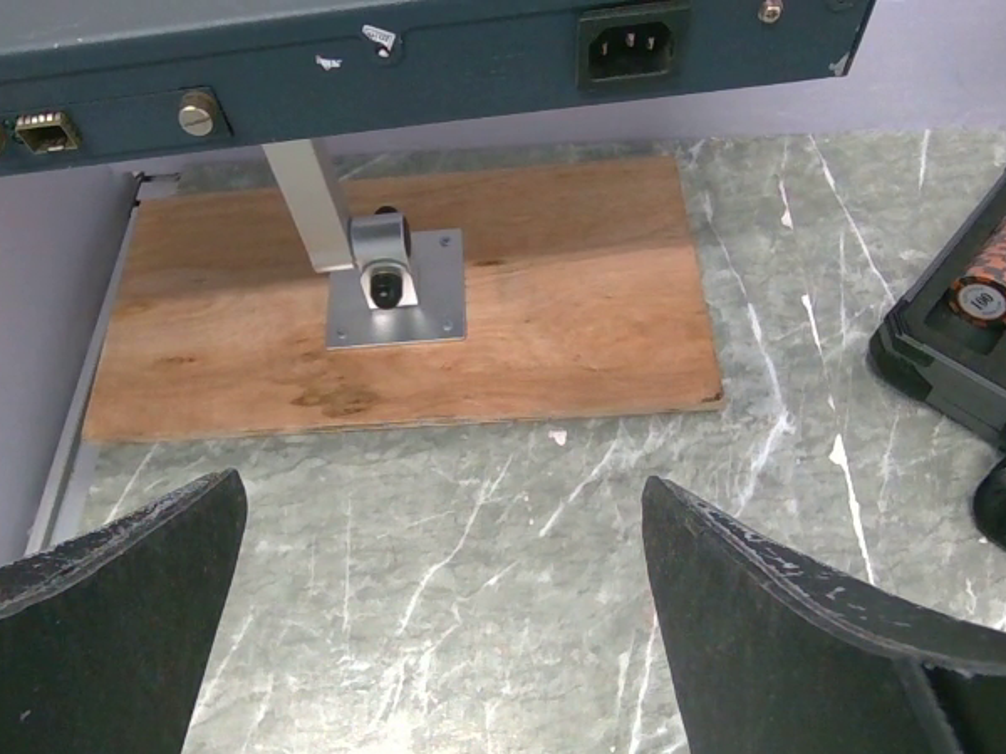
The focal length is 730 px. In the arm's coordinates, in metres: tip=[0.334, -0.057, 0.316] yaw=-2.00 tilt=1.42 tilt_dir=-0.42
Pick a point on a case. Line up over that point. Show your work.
Case: pixel (943, 359)
Spot straight below the gripper: (494, 707)
Error right in the image ≈ 0.272 m
Error up in the image ≈ 0.184 m
Image right, in the arm's axes = (cos(yaw), sin(yaw)) = (cos(-2.00), sin(-2.00)) = (-0.416, -0.909)
Image up, in the arm's axes = (-sin(yaw), cos(yaw)) = (0.909, -0.416)
Move = error right × image right + error up × image up = 0.272 × (-0.416, -0.909) + 0.184 × (0.909, -0.416) = (0.054, -0.324) m
New position = tip + move = (0.334, -0.057) + (0.054, -0.324) = (0.388, -0.381) m
Length of the move = √(0.054² + (-0.324)²) = 0.328 m
Lined up to begin with (within 0.02 m)? 0.328 ≥ 0.02, so no
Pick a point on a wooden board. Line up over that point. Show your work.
Wooden board: pixel (587, 344)
Spot straight below the gripper: (494, 707)
Error right in the image ≈ 0.067 m
Error up in the image ≈ 0.231 m
Image right, in the arm's axes = (cos(yaw), sin(yaw)) = (cos(-2.00), sin(-2.00)) = (-0.416, -0.909)
Image up, in the arm's axes = (-sin(yaw), cos(yaw)) = (0.909, -0.416)
Move = error right × image right + error up × image up = 0.067 × (-0.416, -0.909) + 0.231 × (0.909, -0.416) = (0.182, -0.157) m
New position = tip + move = (0.334, -0.057) + (0.182, -0.157) = (0.516, -0.214) m
Length of the move = √(0.182² + (-0.157)²) = 0.240 m
Lined up to begin with (within 0.02 m)? 0.240 ≥ 0.02, so no
